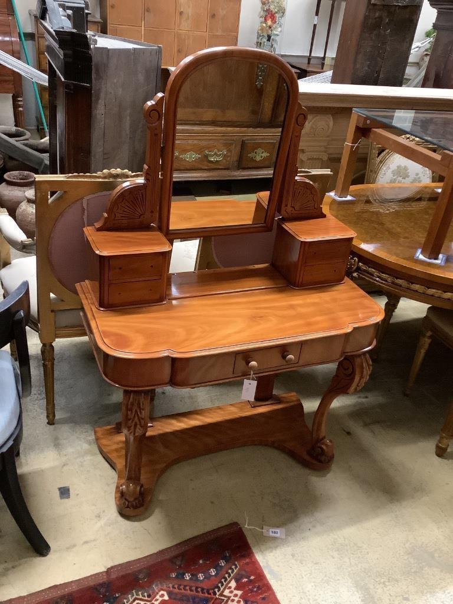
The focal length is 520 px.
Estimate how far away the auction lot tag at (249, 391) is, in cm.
165.1
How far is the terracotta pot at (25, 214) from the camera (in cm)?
352.3
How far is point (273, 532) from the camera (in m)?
1.90
